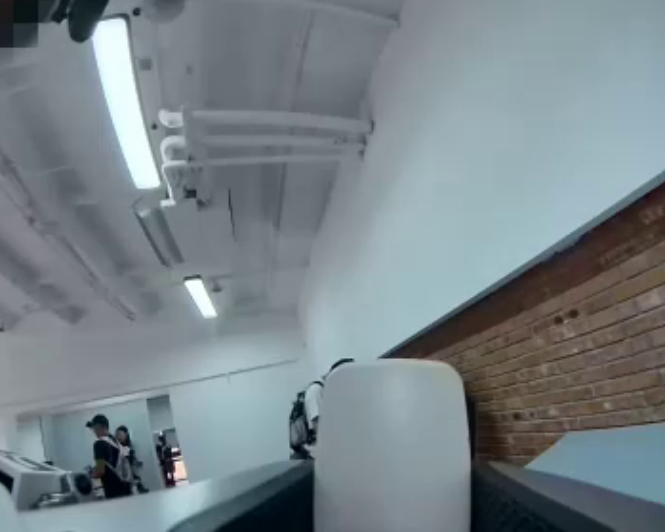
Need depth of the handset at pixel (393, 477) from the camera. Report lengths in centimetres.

7.1

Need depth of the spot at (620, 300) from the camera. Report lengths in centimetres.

62.6

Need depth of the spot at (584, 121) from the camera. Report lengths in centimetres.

62.7

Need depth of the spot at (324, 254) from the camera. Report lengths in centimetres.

326.1

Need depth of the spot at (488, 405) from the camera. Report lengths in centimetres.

119.8

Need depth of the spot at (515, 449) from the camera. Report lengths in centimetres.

100.5

